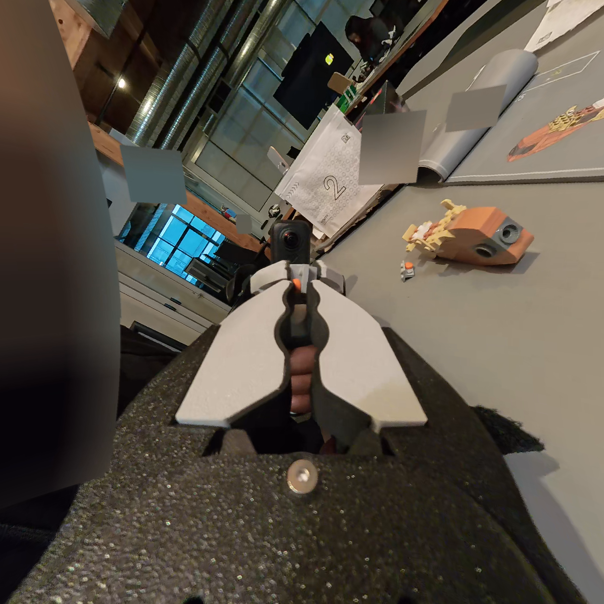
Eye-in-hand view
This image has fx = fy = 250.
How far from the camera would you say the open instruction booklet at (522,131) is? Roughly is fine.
23 cm

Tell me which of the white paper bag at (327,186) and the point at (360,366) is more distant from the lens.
the white paper bag at (327,186)

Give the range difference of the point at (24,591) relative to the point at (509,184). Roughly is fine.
-17 cm

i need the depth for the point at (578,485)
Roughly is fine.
10 cm

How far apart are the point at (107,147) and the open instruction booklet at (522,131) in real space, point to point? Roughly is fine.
349 cm

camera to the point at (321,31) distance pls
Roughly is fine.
448 cm

